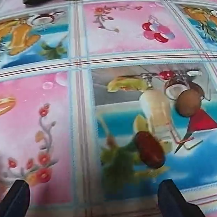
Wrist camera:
Question: Depth-wise, which is further back, the spot at (34, 14) or the spot at (186, 101)?
Answer: spot at (34, 14)

Question: Work out how far the spot at (131, 106) is from the camera's viewpoint. Answer in centimetres. Roughly is fine. Just the number.
Answer: 18

Question: What is the distance between the camera and the spot at (66, 124)? Answer in centimetres. Roughly is fine. Just the number.
Answer: 17

Question: What's the front-to-back distance from the spot at (95, 163) to the spot at (179, 74), relative to the camera? Answer in centimetres. Roughly is fine. Just the number.
Answer: 5

Question: Tell me the distance between the spot at (131, 106) and the tabletop seen at (25, 122). Answer in centimetres. Roughly is fine. Just the number.
Answer: 9

Question: Say how far the spot at (66, 124) is from the spot at (95, 163). Answer in centimetres. Roughly is fine. Just the number.
Answer: 4

